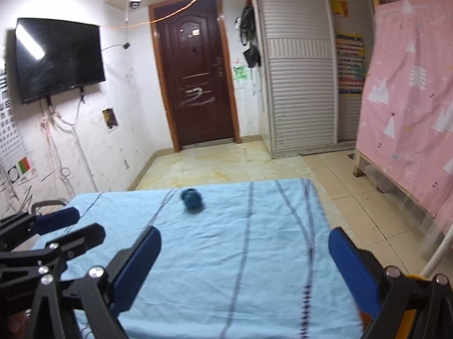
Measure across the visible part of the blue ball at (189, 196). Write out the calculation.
Actual size ≈ 3.9 cm
Edges: (186, 189), (197, 209)
Size in pixels = √((197 - 186)² + (209 - 189)²) = 23 px
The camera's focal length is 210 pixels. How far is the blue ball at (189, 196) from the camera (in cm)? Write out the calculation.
Depth = focal length · actual size / size in pixels = 210 · 3.9 / 23 = 35.6 cm
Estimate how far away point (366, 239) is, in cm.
105.7
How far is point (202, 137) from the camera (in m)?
2.64
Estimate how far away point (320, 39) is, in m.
1.56
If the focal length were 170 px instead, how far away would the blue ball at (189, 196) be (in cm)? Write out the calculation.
Depth = focal length · actual size / size in pixels = 170 · 3.9 / 23 = 28.8 cm
